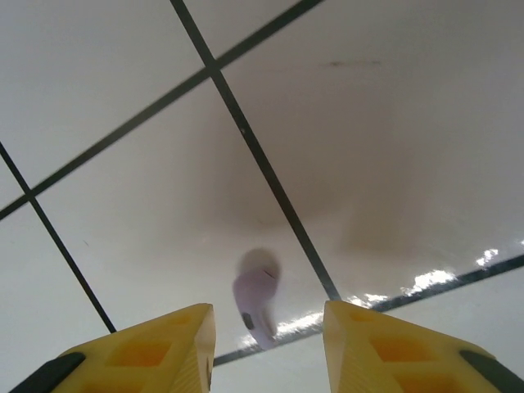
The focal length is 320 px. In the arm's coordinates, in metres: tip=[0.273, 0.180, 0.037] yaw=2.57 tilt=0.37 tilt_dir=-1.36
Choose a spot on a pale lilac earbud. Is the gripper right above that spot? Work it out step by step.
Pale lilac earbud: pixel (255, 286)
Going straight down, the gripper lands at: (287, 278)
Gap right in the image ≈ -0.012 m
Gap up in the image ≈ -0.004 m
Image right, in the arm's axes = (cos(yaw), sin(yaw)) = (cos(2.57), sin(2.57)) = (-0.841, 0.541)
Image up, in the arm's axes = (-sin(yaw), cos(yaw)) = (-0.541, -0.841)
Move = gap right * image right + gap up * image up = -0.012 * (-0.841, 0.541) + (-0.004) * (-0.541, -0.841) = (0.012, -0.003) m
New position = tip + move = (0.273, 0.180) + (0.012, -0.003) = (0.285, 0.177) m
Length of the move = sqrt(0.012^2 + (-0.003)^2) = 0.012 m
Lined up (within 0.02 m)? 0.012 < 0.02, so yes
